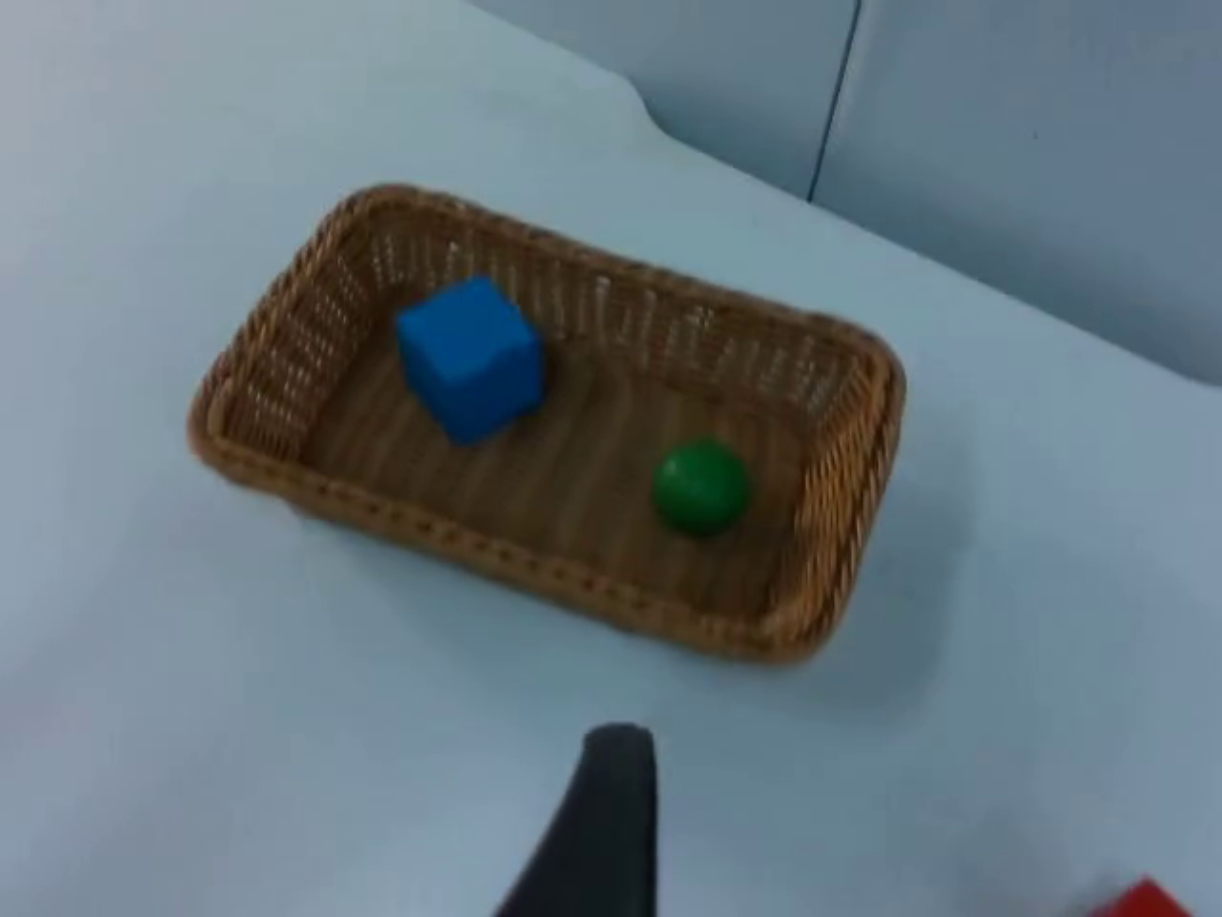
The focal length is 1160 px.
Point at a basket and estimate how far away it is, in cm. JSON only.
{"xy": [663, 358], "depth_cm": 60.3}
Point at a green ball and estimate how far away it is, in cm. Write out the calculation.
Position in the image: (701, 486)
Opposite edges: (667, 522), (734, 454)
Size in pixels = sqrt((734 - 667)^2 + (522 - 454)^2) = 95 px
Real size: about 4.4 cm
Distance from the camera = focal length * real size / size in pixels = 1160 * 4.4 / 95 = 53.7 cm
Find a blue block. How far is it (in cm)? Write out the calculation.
Position in the image: (468, 348)
Opposite edges: (434, 297), (509, 419)
Size in pixels = sqrt((509 - 434)^2 + (419 - 297)^2) = 143 px
Real size: about 6.9 cm
Distance from the camera = focal length * real size / size in pixels = 1160 * 6.9 / 143 = 56.0 cm
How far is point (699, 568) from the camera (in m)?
0.547
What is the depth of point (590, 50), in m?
0.763
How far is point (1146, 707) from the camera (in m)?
0.529
